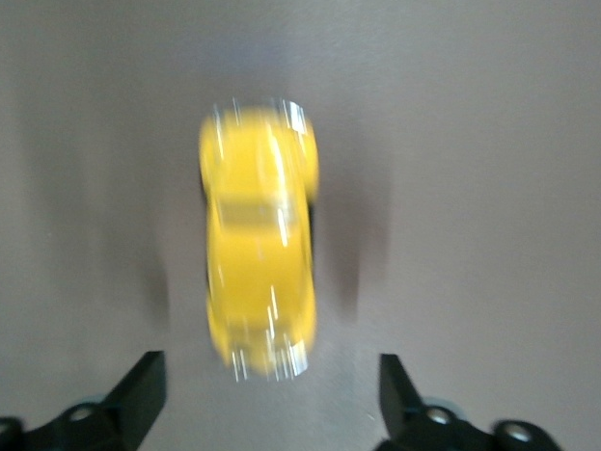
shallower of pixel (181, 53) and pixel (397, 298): pixel (181, 53)
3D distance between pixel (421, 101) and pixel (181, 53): 0.10 m
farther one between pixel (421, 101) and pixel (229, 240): pixel (421, 101)
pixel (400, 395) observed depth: 0.12 m
